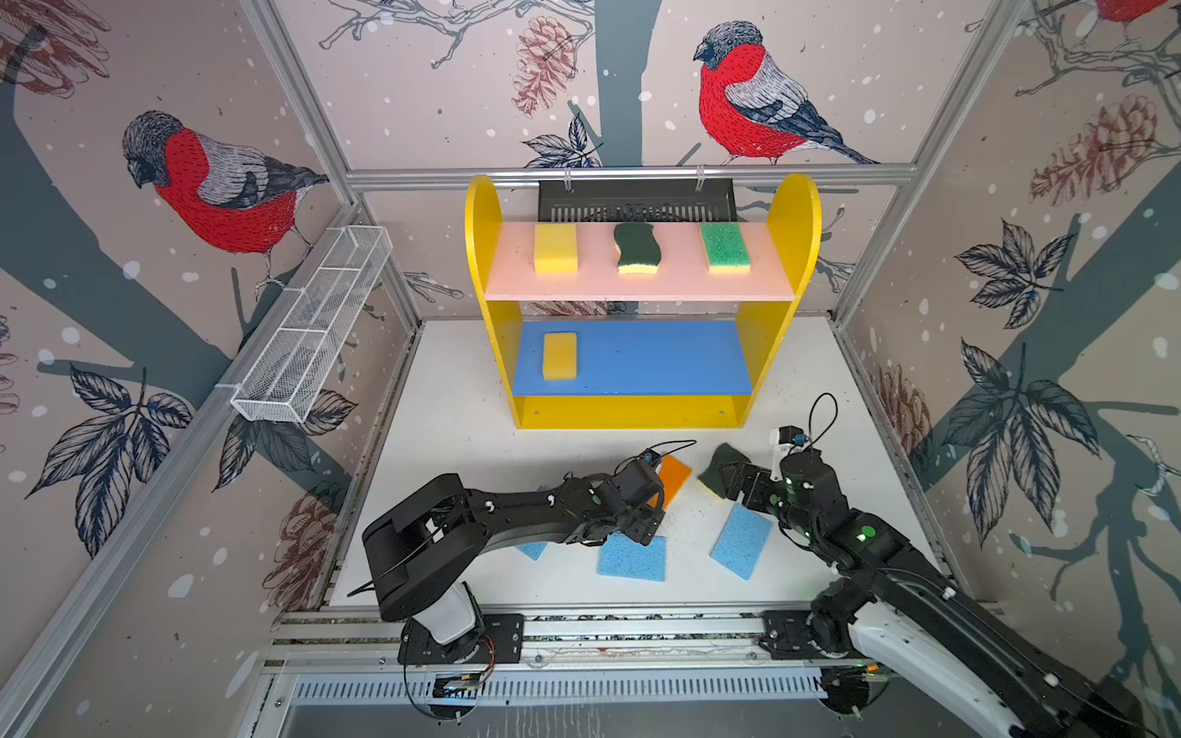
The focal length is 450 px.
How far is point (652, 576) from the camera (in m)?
0.800
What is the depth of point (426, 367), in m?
1.140
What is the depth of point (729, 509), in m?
0.894
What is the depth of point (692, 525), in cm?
87.3
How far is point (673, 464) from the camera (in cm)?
93.2
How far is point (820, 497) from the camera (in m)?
0.587
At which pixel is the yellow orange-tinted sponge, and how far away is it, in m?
(559, 349), 0.946 m
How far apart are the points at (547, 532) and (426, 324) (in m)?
0.858
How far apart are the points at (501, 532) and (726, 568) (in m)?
0.515
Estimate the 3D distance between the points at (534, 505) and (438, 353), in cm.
73.3
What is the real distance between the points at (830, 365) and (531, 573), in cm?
86.8
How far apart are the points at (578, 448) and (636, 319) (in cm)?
44.9
